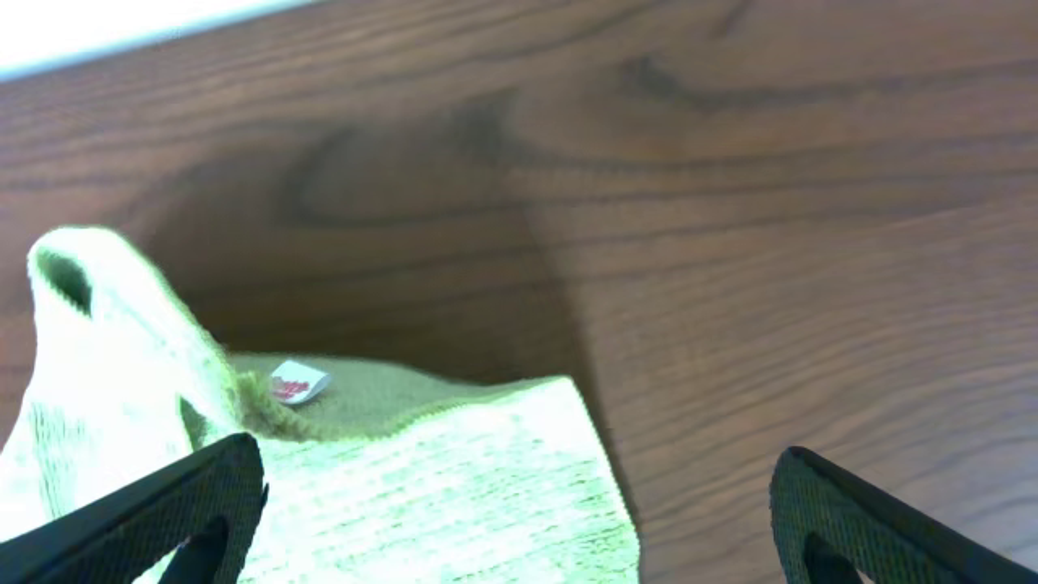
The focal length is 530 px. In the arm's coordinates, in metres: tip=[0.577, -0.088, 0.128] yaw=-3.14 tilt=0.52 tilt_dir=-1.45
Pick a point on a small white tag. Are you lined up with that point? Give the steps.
Small white tag: at (297, 380)
Spot straight below the gripper: (536, 401)
Offset right in the image ≈ -0.100 m
Offset up in the image ≈ 0.008 m
Image right, in the arm's axes = (cos(yaw), sin(yaw)) = (cos(-3.14), sin(-3.14)) = (-1.000, -0.002)
Image up, in the arm's axes = (-sin(yaw), cos(yaw)) = (0.002, -1.000)
Move = offset right · image right + offset up · image up = -0.100 · (-1.000, -0.002) + 0.008 · (0.002, -1.000) = (0.100, -0.008) m
Goal = tip + move = (0.577, -0.088) + (0.100, -0.008) = (0.677, -0.096) m
Distance to move = √(0.100² + (-0.008)²) = 0.100 m
Lined up (within 0.02 m)? 0.100 ≥ 0.02, so no
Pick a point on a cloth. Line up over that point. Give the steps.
Cloth: at (441, 479)
Spot straight below the gripper: (536, 401)
Offset right in the image ≈ -0.040 m
Offset up in the image ≈ -0.034 m
Image right, in the arm's axes = (cos(yaw), sin(yaw)) = (cos(-3.14), sin(-3.14)) = (-1.000, -0.002)
Image up, in the arm's axes = (-sin(yaw), cos(yaw)) = (0.002, -1.000)
Move = offset right · image right + offset up · image up = -0.040 · (-1.000, -0.002) + (-0.034) · (0.002, -1.000) = (0.040, 0.034) m
Goal = tip + move = (0.577, -0.088) + (0.040, 0.034) = (0.617, -0.054) m
Distance to move = √(0.040² + 0.034²) = 0.052 m
Lined up already (within 0.02 m)? 0.052 ≥ 0.02, so no
